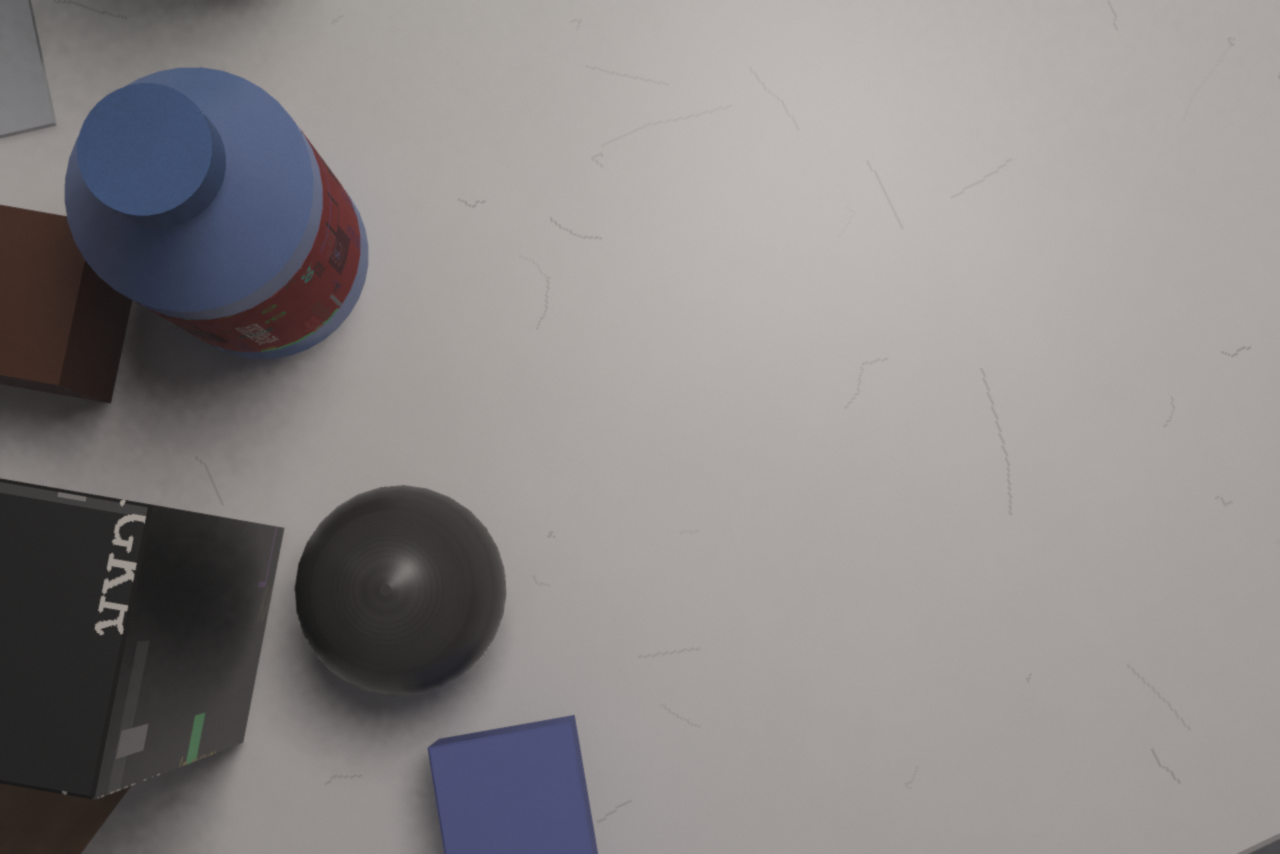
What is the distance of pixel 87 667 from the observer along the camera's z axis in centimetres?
35.5

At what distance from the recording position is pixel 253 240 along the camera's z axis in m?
0.405

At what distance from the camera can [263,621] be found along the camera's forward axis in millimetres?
485

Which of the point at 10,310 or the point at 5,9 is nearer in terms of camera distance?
the point at 10,310

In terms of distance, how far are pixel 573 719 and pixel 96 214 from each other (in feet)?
0.611

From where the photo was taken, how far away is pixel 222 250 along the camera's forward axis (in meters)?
0.401

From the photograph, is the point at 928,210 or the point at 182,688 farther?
the point at 928,210

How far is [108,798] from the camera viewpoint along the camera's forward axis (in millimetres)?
485

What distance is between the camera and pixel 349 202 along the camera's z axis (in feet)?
1.571

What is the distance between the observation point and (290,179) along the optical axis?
41.0cm

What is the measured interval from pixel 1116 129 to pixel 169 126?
0.276 metres

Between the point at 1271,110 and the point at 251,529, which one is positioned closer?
the point at 251,529

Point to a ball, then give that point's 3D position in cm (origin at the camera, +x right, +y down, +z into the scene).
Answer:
[400,590], at (-6.1, 4.2, 43.5)

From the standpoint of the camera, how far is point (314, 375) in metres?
0.497

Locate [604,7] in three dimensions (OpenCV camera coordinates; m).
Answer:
(-0.011, -0.125, 0.508)

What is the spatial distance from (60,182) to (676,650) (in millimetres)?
227

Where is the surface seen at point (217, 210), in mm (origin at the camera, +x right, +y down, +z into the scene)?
(-98, -50, 395)

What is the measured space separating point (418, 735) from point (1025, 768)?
0.568 ft
